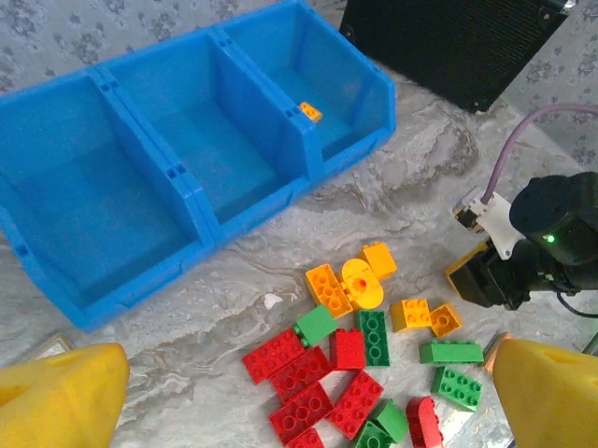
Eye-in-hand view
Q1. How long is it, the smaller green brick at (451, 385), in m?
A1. 0.055m, roughly.

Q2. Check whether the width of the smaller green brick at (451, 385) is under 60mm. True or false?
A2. True.

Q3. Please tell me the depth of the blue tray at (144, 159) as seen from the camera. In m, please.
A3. It's roughly 0.402m from the lens.

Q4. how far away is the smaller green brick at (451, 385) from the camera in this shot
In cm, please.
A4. Close to 41.5cm.

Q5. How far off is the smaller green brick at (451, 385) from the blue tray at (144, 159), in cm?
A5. Somewhere around 42.9cm.

